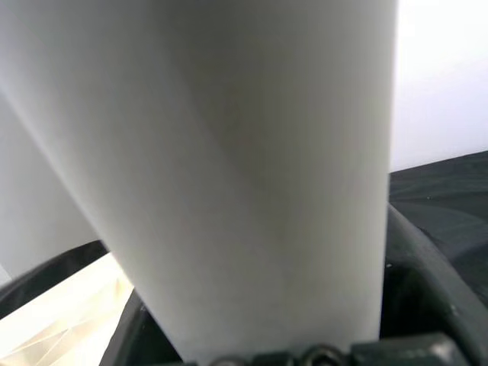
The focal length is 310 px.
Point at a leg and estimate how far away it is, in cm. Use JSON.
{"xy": [228, 167], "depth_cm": 4.8}
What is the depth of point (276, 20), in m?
0.041
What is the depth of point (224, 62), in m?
0.042
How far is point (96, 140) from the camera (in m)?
0.048
